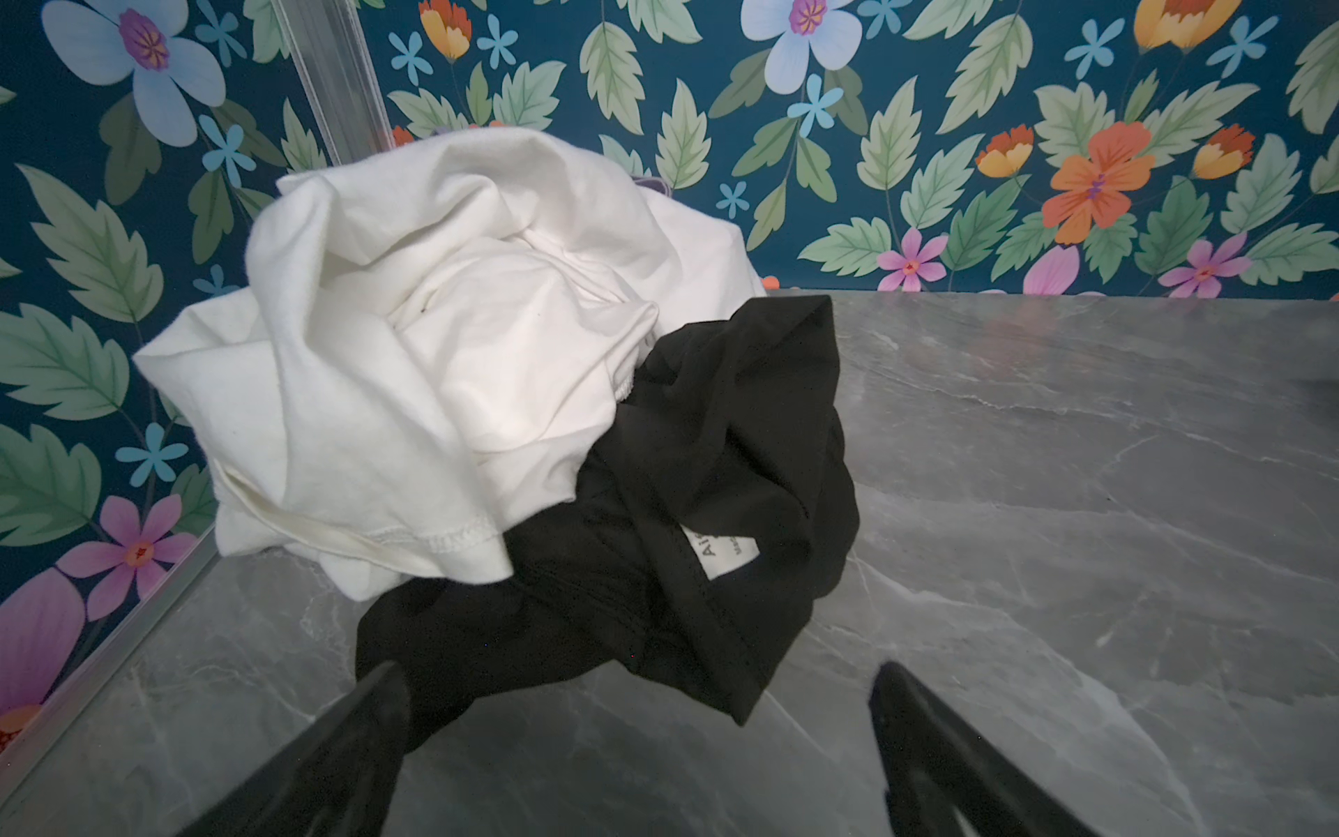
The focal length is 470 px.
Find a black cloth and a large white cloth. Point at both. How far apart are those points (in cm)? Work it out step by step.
Black cloth: at (718, 455), depth ≈ 16.5 cm
Large white cloth: at (397, 388), depth ≈ 14.8 cm
Difference across the image ≈ 10.6 cm
Depth difference = 16.5 - 14.8 = 1.7 cm
Straight-line distance = √(difference across the image² + depth difference²) = √(10.6² + 1.7²) = 10.7 cm
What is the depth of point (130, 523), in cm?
25.3
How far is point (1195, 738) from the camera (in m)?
0.16
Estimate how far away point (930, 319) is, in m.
0.37
